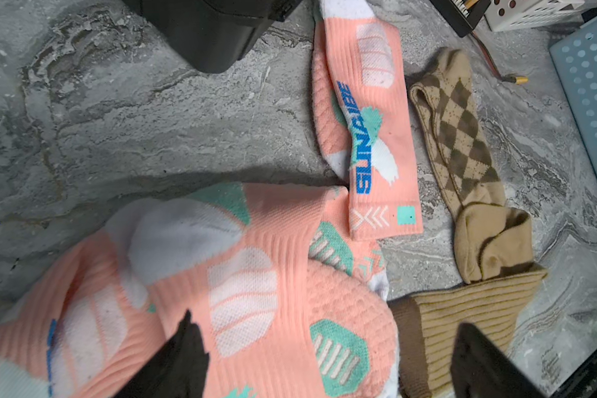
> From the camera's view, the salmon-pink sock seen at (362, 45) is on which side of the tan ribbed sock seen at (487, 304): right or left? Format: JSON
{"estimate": "left"}
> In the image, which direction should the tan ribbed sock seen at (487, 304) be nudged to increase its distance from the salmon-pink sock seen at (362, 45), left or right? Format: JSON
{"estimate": "right"}
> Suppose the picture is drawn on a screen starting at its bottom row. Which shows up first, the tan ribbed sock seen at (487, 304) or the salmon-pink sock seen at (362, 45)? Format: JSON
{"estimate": "the tan ribbed sock"}
